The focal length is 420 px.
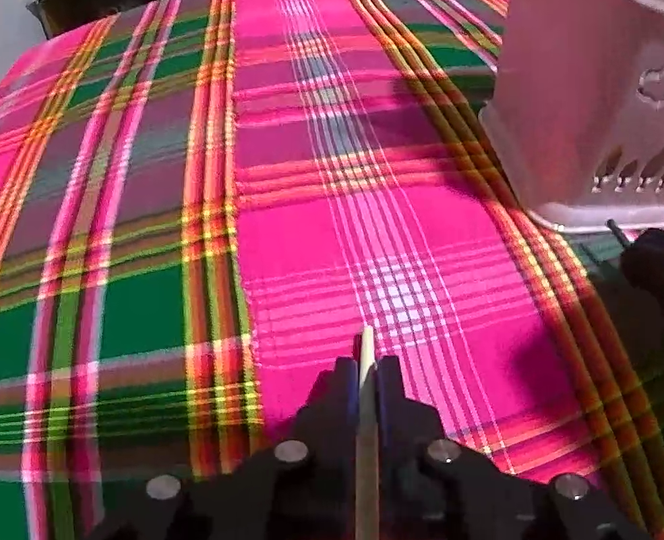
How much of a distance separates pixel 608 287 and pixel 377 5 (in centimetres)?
30.9

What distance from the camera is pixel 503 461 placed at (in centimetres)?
11.3

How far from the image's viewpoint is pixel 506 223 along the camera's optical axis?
16.6 cm

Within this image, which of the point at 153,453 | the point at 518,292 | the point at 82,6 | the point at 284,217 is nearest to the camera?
the point at 153,453

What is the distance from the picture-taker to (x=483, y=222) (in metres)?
0.167

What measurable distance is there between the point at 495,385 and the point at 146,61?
0.319 meters

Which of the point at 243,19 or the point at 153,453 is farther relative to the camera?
the point at 243,19

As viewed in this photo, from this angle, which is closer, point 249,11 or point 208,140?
point 208,140

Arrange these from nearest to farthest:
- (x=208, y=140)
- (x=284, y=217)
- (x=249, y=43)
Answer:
(x=284, y=217) < (x=208, y=140) < (x=249, y=43)

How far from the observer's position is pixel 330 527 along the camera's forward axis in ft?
0.224

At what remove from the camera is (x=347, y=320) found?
144mm

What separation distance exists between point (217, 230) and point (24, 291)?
0.336ft

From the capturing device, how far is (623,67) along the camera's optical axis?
9.9cm

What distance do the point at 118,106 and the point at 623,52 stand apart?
278mm

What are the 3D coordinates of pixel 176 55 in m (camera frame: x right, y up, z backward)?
(-0.123, 0.163, -0.273)

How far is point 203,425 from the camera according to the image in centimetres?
12.4

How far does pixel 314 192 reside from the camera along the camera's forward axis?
179 mm

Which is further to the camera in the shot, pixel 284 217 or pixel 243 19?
pixel 243 19

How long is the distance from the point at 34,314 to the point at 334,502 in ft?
0.514

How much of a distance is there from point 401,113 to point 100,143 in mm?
178

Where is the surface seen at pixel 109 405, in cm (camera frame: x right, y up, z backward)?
(-8.0, -4.8, -12.8)

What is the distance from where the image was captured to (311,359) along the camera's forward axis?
13.7 cm

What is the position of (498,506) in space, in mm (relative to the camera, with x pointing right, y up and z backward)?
(29, -42, -61)
